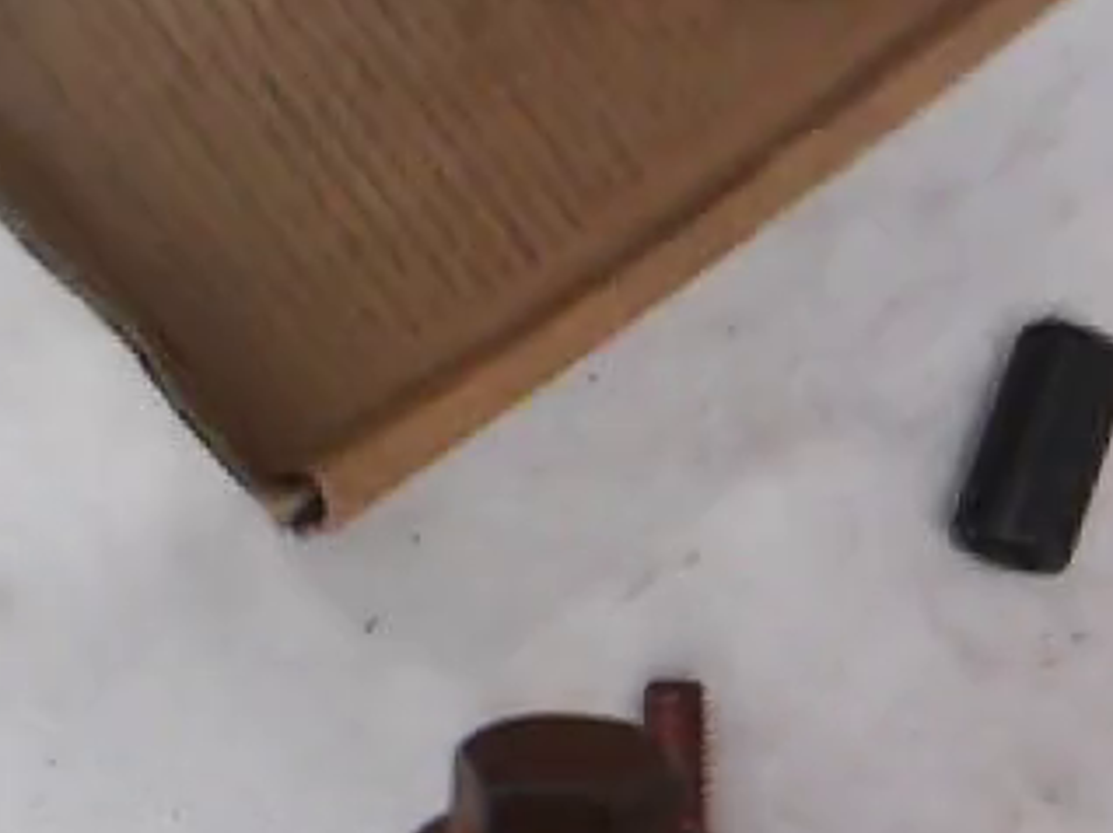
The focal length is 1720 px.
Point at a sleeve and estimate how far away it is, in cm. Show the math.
Location: (1048, 446)
Edge pixels: (1000, 564), (1078, 328)
Size in pixels = √((1078 − 1000)² + (564 − 328)²) = 249 px
Real size ≈ 3.6 cm
Distance = focal length × real size / size in pixels = 1720 × 3.6 / 249 = 24.9 cm
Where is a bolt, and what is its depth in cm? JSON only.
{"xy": [568, 810], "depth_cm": 10.1}
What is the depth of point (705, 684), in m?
0.247
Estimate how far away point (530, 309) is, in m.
0.252
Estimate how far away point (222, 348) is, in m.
0.243
